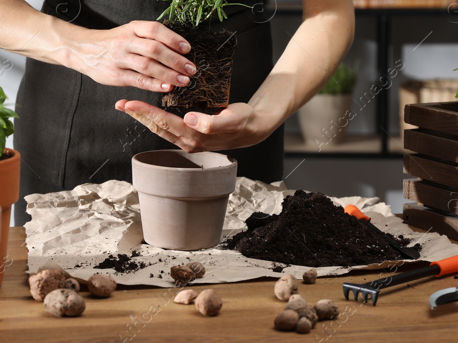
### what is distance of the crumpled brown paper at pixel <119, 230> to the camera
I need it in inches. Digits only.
44.4

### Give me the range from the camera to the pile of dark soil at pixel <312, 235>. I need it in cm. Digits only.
106.8

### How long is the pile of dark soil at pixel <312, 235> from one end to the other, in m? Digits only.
0.215

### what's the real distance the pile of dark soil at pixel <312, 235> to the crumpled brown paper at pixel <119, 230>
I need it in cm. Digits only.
23.4

